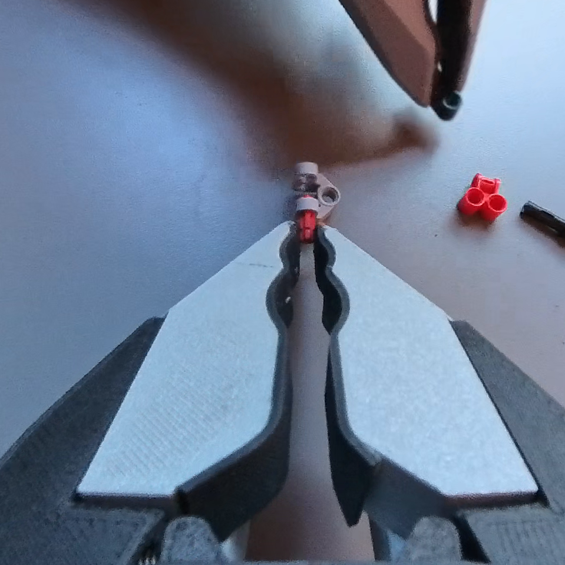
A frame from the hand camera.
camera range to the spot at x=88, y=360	15.0 centimeters
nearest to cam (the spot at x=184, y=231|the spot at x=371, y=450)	the spot at x=371, y=450
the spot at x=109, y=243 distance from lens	16.1 centimeters
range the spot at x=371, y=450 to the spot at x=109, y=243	12.1 centimeters
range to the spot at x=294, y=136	17.5 centimeters
